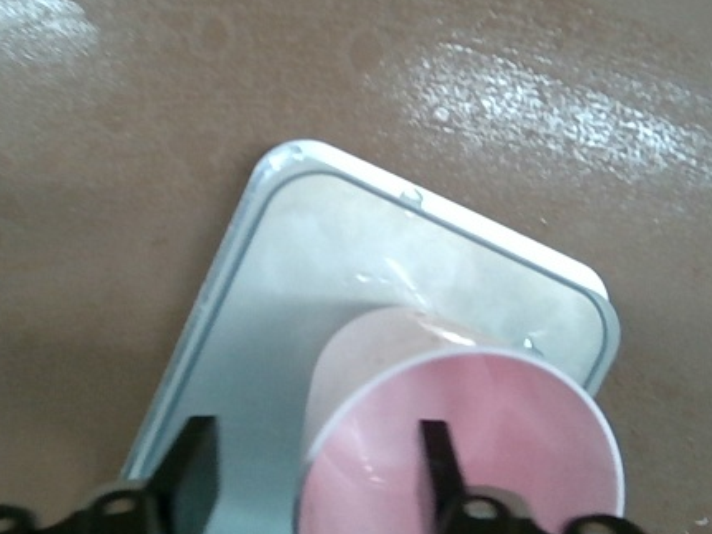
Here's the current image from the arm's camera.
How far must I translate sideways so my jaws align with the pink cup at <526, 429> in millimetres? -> That's 61 mm to the right.
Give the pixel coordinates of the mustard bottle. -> I don't see the mustard bottle anywhere in the frame.
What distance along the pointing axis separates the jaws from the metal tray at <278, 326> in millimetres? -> The metal tray at <278, 326>: 53 mm.
